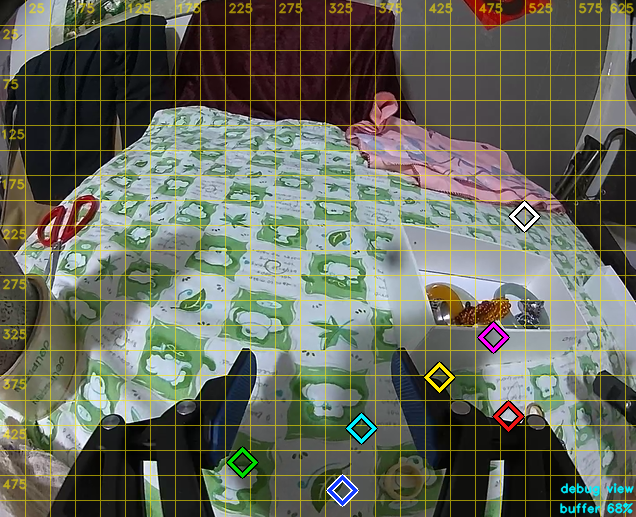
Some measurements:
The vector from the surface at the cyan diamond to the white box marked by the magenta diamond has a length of 3.8 inches.
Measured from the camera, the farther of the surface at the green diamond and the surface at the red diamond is the surface at the red diamond.
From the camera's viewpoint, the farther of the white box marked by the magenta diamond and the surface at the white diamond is the surface at the white diamond.
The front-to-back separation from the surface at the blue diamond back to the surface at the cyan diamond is 1.1 inches.
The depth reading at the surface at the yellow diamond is 6.1 inches.
